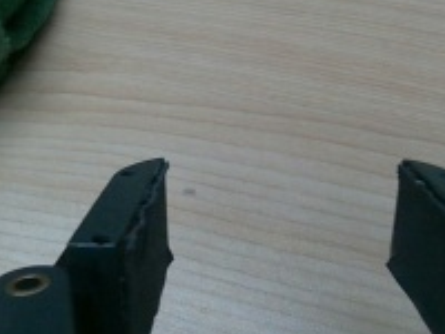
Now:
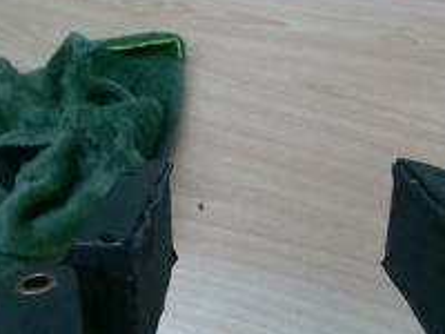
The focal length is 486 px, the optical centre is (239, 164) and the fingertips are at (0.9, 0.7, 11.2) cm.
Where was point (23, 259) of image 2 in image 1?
out of view
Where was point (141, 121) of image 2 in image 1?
out of view
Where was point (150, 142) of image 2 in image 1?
[9, 5]
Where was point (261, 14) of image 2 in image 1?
out of view
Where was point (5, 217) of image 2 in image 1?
out of view
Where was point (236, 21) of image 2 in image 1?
out of view
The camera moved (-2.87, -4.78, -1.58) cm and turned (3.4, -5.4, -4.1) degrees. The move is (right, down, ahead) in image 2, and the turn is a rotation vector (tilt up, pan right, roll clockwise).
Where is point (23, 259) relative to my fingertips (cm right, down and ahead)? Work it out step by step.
In image 1: out of view, so can't triangulate
Depth by eye: about 19.3 cm
Right of the camera = (x - centre x) * depth / focal length = (23 - 239) * 19.3 / 486 = -8.6 cm
Down from the camera = (y - centre y) * depth / focal length = (259 - 164) * 19.3 / 486 = 3.8 cm
Offset = (right, down, depth) - fingertips = (-8.6, 3.8, 19.3) - (0.9, 0.7, 11.2) = (-9.5, 3.1, 8.1) cm
Between the fingers? no
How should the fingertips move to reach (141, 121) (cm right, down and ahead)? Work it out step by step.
In image 1: out of view, so can't triangulate
Depth by eye: about 22.9 cm
Right of the camera = (x - centre x) * depth / focal length = (141 - 239) * 22.9 / 486 = -4.6 cm
Down from the camera = (y - centre y) * depth / focal length = (121 - 164) * 22.9 / 486 = -2.0 cm
Offset = (right, down, depth) - fingertips = (-4.6, -2.0, 22.9) - (0.9, 0.7, 11.2) = (-5.5, -2.7, 11.7) cm
Between the fingers? no
